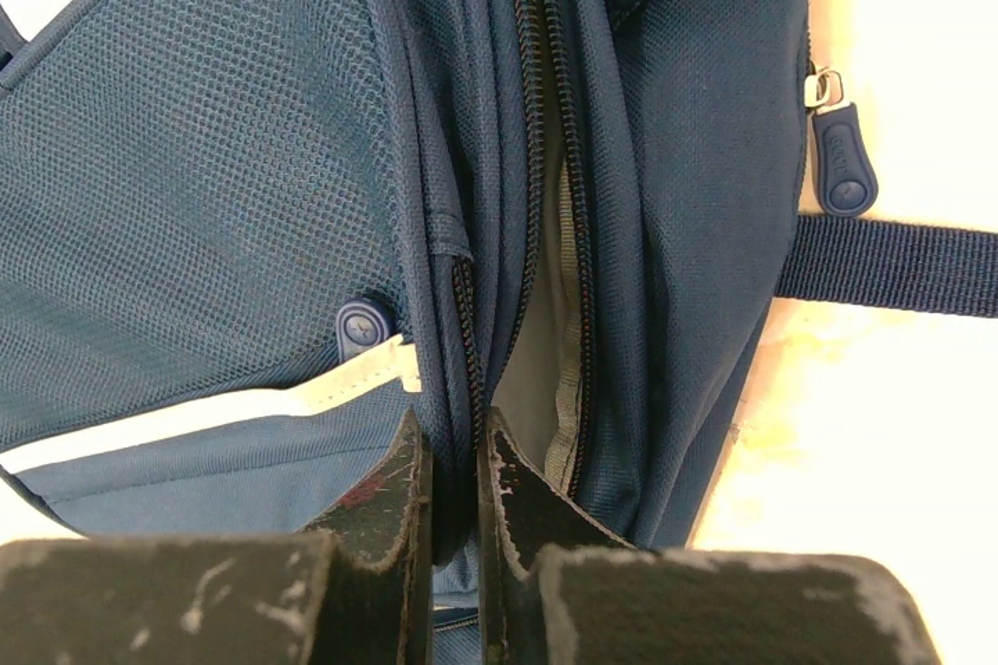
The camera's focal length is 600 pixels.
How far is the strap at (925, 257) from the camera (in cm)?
15.7
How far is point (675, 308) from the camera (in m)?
0.16
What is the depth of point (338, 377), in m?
0.15
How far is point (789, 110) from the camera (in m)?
0.15
